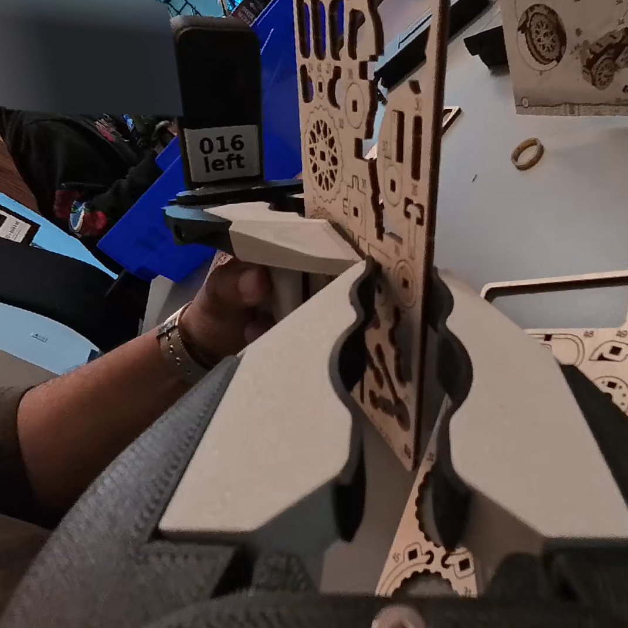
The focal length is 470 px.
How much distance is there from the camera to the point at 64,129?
1294mm

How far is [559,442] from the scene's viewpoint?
70 mm

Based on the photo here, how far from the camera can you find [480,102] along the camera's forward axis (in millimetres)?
320

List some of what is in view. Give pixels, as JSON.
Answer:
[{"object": "blue bin", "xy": [157, 240]}, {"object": "wooden ring", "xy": [527, 153]}]

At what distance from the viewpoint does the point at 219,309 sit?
0.825 feet

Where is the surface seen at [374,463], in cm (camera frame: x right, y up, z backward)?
(3.0, -6.8, -21.2)

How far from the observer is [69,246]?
491.4 centimetres

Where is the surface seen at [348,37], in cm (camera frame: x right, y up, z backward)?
(1.2, 8.0, -13.6)

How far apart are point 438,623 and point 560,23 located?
24.9 centimetres

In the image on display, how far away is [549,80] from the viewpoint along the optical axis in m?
0.223

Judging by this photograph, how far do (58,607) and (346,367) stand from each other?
0.192 ft

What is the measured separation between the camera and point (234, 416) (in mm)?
85

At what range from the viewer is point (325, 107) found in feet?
0.525
